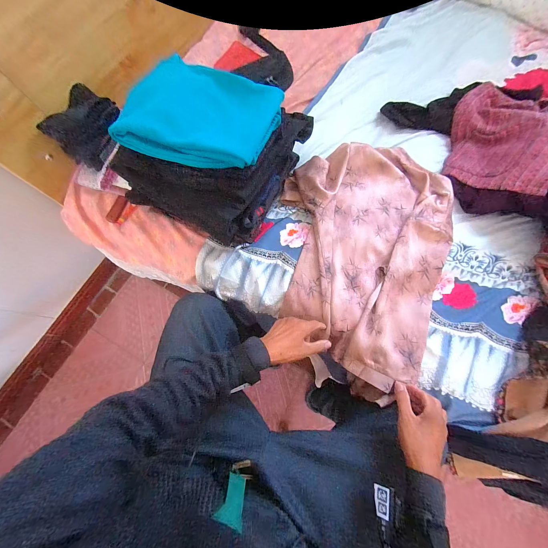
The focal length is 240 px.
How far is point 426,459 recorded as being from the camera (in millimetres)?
374

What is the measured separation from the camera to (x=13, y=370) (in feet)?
3.09

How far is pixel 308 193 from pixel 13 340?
1191mm

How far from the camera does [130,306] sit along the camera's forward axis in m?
1.05

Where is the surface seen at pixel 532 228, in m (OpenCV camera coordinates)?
(0.628, -0.111, 0.583)

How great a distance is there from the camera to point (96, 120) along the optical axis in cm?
52.4

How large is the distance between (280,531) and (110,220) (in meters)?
0.73

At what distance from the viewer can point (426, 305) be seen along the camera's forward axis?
22.70 inches

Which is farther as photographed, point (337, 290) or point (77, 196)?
point (77, 196)

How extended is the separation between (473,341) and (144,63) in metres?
1.10

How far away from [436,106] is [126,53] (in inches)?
33.99

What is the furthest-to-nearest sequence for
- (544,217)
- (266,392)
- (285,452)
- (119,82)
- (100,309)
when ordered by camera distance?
(100,309) → (266,392) → (119,82) → (544,217) → (285,452)

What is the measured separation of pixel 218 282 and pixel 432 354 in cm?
53.0

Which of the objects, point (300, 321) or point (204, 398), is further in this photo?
point (300, 321)

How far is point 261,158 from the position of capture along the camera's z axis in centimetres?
50.8

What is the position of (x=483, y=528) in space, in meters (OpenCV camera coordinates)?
(0.714, 0.869, 0.818)

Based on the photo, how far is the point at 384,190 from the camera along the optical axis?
0.64 metres

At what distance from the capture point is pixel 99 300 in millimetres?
1052

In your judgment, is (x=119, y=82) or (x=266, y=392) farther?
(x=266, y=392)

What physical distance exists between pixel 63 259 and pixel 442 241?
50.60 inches

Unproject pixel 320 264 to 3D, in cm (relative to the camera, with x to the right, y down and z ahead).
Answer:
(11.2, -2.2, 58.1)

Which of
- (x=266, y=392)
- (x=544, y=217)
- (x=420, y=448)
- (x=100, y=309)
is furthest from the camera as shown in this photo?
(x=100, y=309)

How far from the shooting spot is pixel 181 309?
568 mm
